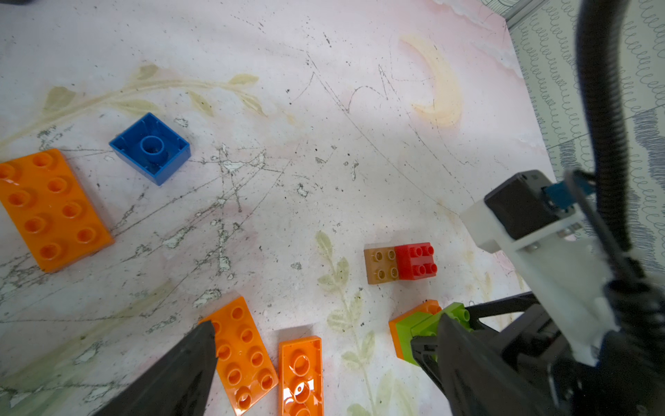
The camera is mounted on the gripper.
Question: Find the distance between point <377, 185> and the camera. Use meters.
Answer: 0.265 m.

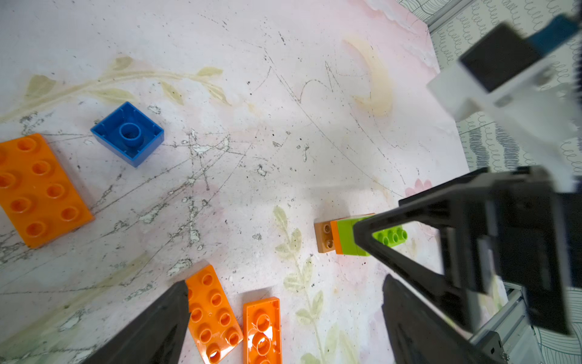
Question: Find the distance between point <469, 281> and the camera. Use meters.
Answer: 0.097 m.

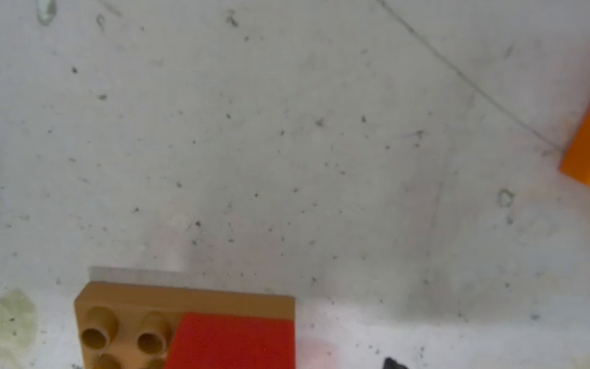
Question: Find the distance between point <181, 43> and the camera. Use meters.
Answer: 0.085 m.

